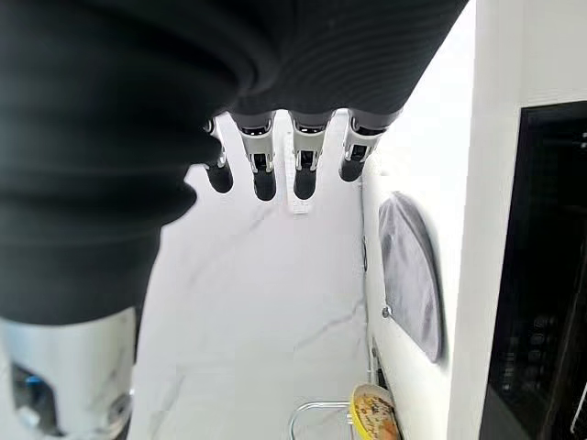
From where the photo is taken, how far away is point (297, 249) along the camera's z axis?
812 mm

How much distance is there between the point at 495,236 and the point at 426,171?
0.087 meters

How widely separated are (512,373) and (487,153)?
0.263m

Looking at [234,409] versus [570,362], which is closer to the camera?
[570,362]

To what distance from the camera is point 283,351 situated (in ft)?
3.029

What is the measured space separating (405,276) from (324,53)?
341mm

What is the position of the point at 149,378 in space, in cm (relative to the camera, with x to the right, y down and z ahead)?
(-44.1, 48.2, 97.3)

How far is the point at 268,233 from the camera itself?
2.632 feet

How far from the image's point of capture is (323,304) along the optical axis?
0.860 metres

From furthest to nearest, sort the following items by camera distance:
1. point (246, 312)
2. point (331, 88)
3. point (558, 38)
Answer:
point (246, 312) → point (558, 38) → point (331, 88)

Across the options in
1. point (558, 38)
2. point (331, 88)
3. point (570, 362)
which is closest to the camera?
point (331, 88)

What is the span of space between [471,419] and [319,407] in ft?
2.562

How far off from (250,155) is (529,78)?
23.2cm

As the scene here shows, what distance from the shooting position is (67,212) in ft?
0.163

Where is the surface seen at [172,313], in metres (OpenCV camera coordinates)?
(-0.330, 0.244, 0.890)

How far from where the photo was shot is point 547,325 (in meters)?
0.305

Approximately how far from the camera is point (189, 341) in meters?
0.923

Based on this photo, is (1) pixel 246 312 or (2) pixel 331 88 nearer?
(2) pixel 331 88

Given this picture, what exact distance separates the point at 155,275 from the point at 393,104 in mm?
872

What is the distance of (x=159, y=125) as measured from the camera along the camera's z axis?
0.176 ft

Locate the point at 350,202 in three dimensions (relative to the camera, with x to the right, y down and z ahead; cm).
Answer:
(18.6, -8.6, 75.7)

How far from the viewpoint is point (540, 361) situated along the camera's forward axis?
1.048 feet

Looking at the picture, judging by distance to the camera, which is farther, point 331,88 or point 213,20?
point 331,88
